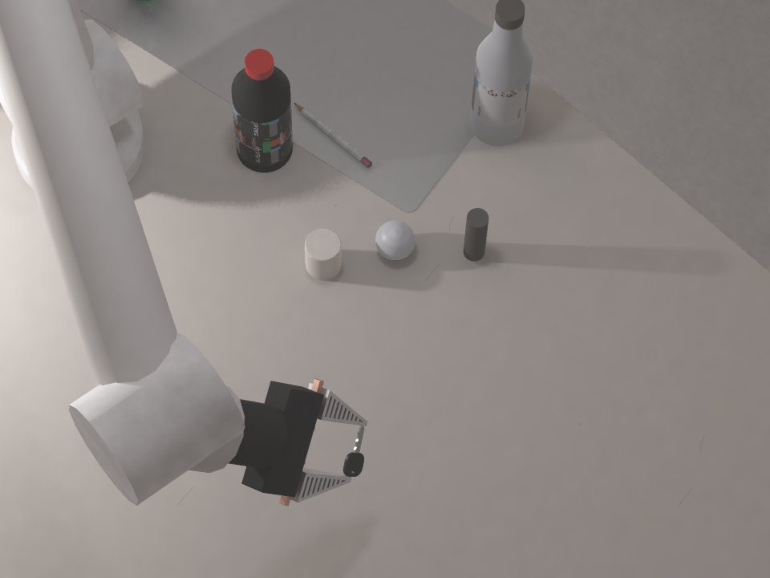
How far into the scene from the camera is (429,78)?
103.11 inches

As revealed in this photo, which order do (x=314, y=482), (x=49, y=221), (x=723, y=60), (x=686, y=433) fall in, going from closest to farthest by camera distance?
(x=49, y=221) → (x=314, y=482) → (x=686, y=433) → (x=723, y=60)

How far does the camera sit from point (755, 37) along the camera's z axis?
3.491 m

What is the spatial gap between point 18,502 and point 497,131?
2.139 feet

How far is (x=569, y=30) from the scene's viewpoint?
11.455ft

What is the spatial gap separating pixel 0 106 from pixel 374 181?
424mm

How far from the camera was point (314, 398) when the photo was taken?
2221 millimetres

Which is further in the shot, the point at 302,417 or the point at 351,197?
the point at 351,197

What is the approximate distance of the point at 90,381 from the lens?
2.453 meters

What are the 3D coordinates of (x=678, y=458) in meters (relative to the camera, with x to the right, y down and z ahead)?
(0.303, 0.176, 2.426)

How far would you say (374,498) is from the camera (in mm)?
2401

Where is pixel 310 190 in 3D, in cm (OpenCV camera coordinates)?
(-8.1, -10.7, 255.6)

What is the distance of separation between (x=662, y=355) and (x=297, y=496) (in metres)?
0.462

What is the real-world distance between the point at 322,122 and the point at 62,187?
0.544 meters

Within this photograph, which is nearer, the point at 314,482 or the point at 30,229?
the point at 314,482

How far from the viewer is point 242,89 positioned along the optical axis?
2.441m

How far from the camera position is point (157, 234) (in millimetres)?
2530
